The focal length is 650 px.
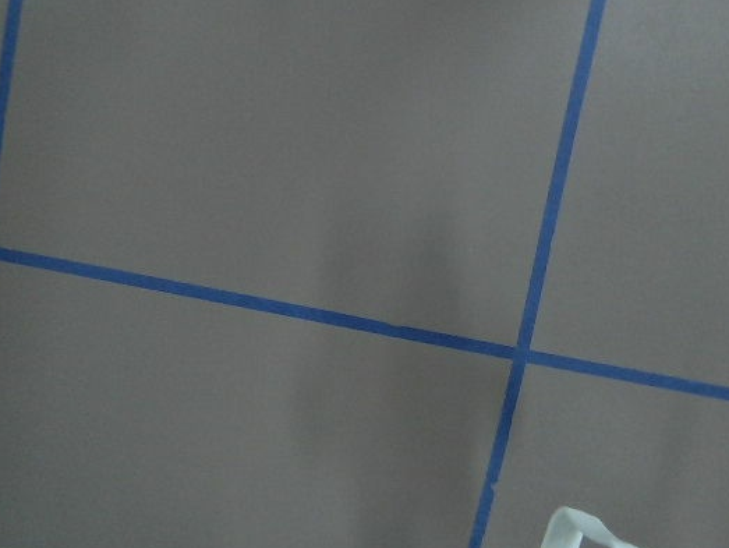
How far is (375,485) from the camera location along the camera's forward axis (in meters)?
0.480

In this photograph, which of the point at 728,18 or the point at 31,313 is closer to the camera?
the point at 728,18

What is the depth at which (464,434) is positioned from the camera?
1.552ft

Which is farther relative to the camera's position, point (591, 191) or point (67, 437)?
point (67, 437)

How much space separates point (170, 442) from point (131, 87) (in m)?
0.258

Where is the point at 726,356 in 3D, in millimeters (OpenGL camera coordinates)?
(261, -59, -459)

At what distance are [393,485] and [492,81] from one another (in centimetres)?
29.9

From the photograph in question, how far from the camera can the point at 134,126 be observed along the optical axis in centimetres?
46.2

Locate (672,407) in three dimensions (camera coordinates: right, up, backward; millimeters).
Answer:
(224, -97, -465)

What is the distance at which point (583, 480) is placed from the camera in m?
0.473

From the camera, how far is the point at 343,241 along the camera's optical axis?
0.463 metres

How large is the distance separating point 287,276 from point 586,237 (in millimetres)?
214

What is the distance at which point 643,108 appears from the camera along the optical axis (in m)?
0.445

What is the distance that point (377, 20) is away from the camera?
44.7 cm

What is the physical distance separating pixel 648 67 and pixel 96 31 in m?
0.382

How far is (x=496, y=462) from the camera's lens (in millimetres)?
474

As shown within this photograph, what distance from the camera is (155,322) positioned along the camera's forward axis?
47.5 cm

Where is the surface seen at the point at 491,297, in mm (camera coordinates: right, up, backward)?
(91, -17, -463)

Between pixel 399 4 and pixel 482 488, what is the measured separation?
1.150ft

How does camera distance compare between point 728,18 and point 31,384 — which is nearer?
point 728,18

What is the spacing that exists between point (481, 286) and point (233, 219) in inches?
7.22
